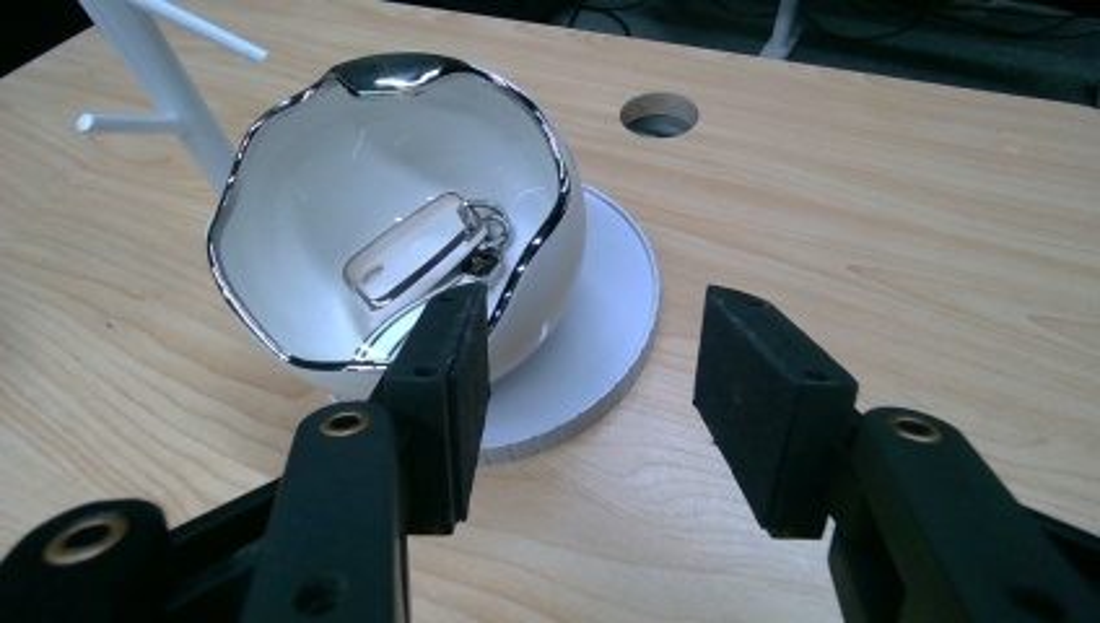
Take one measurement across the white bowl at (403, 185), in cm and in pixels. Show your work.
True size ≈ 13.2 cm
Opposite edges: (207, 248), (583, 197)
Apparent size = √((583 - 207)² + (248 - 197)²) = 379 px
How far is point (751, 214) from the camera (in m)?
0.30
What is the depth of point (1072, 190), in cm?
28.6
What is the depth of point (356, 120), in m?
0.23
